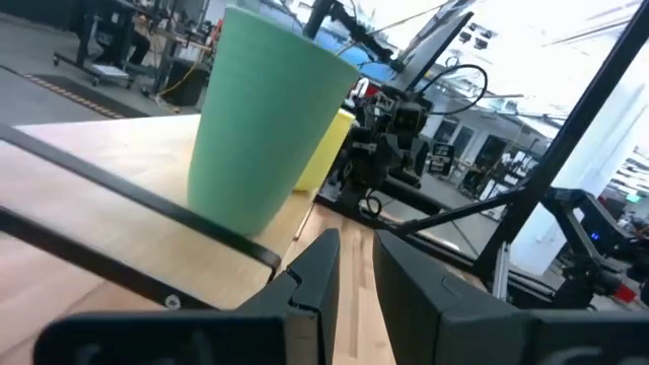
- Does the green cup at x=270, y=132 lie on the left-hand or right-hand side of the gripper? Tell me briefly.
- I'd say left.
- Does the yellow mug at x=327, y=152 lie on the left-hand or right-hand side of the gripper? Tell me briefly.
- I'd say left.
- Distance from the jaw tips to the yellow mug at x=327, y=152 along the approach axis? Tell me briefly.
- About 22.4 cm.
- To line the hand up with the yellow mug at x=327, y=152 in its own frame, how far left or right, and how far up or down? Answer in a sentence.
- It's 1.2 cm left and 2.5 cm down in the gripper's frame.
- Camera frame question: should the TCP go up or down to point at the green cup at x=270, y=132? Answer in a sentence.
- Shift up, then it points at the green cup at x=270, y=132.
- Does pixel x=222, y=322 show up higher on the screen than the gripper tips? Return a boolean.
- False.
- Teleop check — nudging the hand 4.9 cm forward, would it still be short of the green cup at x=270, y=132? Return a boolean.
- true
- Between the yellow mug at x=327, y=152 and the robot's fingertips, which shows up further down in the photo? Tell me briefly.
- The robot's fingertips are further down in the photo.
